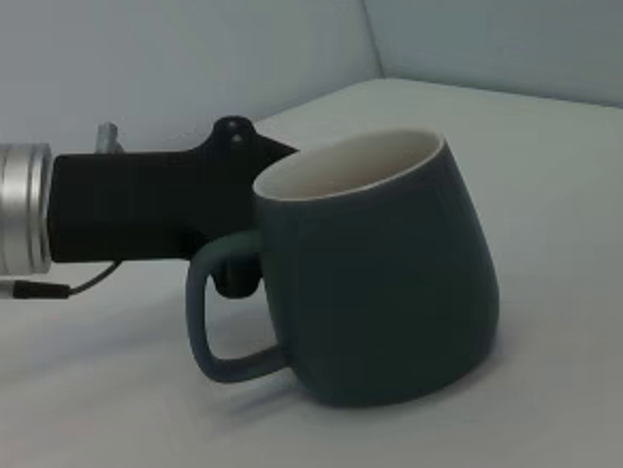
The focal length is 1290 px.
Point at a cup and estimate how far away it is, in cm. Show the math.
Location: (372, 272)
Endpoints: (188, 324), (483, 239)
Size in the image = sqrt((483 - 188)^2 + (324 - 239)^2) = 307 px
True size: about 12.8 cm
Depth = focal length * true size / size in the image = 1290 * 12.8 / 307 = 53.8 cm
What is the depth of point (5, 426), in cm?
56.9
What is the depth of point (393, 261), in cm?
49.5
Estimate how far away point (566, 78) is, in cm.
84.0
